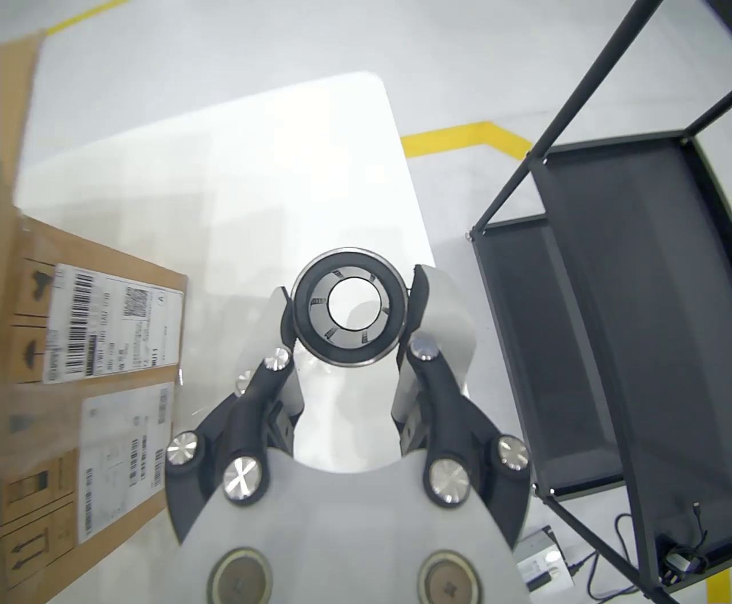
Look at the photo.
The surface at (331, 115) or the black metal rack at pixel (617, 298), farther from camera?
The black metal rack at pixel (617, 298).
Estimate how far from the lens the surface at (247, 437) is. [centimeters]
About 6.7cm.
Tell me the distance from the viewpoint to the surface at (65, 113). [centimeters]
About 122.7cm.
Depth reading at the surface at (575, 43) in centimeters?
About 100.1cm.
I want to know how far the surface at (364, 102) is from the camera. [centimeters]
About 31.3cm.
